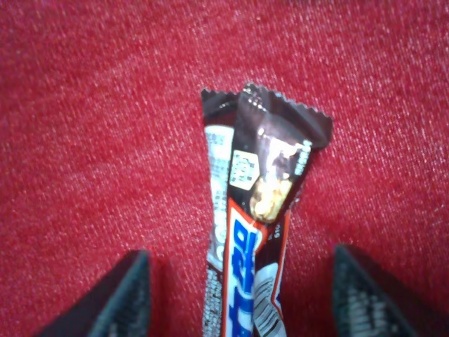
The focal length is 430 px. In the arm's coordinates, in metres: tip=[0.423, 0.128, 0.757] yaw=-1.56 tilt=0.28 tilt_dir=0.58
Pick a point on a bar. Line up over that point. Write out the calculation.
Bar: pixel (257, 232)
Where the gripper would land: (235, 275)
Gap right in the picture ≈ 0.006 m
Gap up in the picture ≈ 0.015 m
Picture right, in the arm's axes = (cos(yaw), sin(yaw)) = (cos(-1.56), sin(-1.56)) = (0.011, -1.000)
Picture up, in the arm's axes = (-sin(yaw), cos(yaw)) = (1.000, 0.011)
Move = gap right · picture right + gap up · picture up = 0.006 · (0.011, -1.000) + 0.015 · (1.000, 0.011) = (0.015, -0.006) m
New position = tip + move = (0.423, 0.128) + (0.015, -0.006) = (0.438, 0.122) m
Distance to move = √(0.015² + (-0.006)²) = 0.016 m
Already lined up (within 0.02 m)? 0.016 < 0.02, so yes
